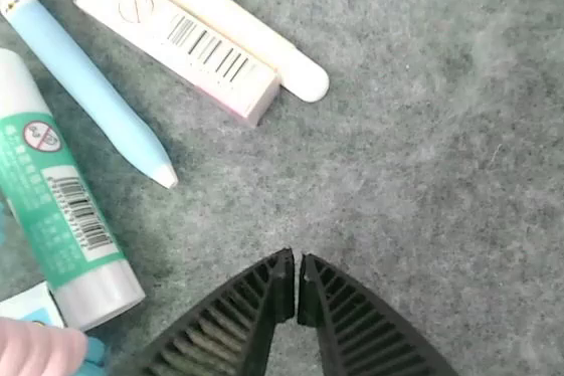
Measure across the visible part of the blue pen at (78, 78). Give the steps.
True size ≈ 1.1 cm
Edges: (66, 90), (94, 65)
Apparent size = √((94 - 66)² + (90 - 65)²) = 38 px
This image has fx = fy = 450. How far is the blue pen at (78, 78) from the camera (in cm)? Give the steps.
Depth = focal length · true size / apparent size = 450 · 1.1 / 38 = 13.0 cm
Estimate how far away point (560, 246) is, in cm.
13.6
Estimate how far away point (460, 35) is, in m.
0.142
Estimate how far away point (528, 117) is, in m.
0.139
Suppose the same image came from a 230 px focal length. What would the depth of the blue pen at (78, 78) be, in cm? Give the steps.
Depth = focal length · true size / apparent size = 230 · 1.1 / 38 = 6.7 cm
